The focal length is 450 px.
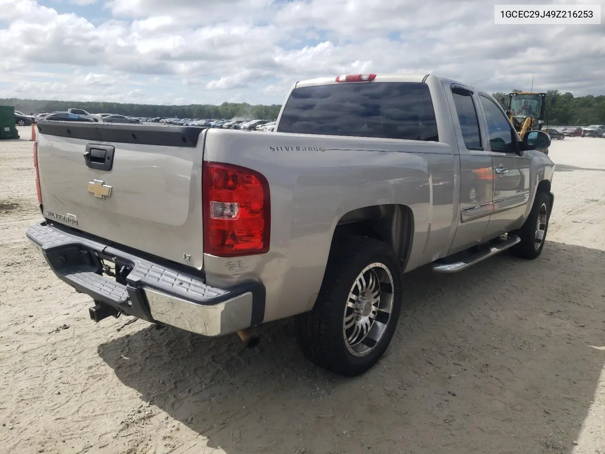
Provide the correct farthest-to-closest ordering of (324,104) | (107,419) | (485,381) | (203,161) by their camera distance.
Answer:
1. (324,104)
2. (485,381)
3. (107,419)
4. (203,161)

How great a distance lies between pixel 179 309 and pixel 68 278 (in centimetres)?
105

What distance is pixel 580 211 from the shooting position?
9.19 m

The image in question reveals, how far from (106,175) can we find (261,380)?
1633 mm

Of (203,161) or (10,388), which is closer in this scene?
(203,161)

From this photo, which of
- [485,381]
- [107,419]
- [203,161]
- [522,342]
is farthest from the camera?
[522,342]

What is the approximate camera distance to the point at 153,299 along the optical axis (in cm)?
232

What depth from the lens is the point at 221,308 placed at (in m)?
2.15

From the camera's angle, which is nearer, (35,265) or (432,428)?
(432,428)

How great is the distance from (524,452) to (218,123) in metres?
25.6

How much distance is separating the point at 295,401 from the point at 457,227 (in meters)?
2.00

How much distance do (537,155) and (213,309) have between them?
487 cm

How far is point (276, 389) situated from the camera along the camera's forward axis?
2.93m

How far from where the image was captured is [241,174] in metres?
2.17

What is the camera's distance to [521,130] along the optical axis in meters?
16.5

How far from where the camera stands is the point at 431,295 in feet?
14.9

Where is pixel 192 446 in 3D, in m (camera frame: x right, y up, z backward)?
(-0.58, -1.16, -2.40)

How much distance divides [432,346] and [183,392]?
1.89 metres

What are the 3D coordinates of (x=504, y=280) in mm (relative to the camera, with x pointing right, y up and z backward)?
(2257, -599, -5070)

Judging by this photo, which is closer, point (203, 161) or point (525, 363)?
point (203, 161)

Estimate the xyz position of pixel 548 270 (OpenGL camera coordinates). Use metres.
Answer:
(2.96, -0.53, -5.46)

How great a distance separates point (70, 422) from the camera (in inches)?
101

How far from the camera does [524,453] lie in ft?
7.91
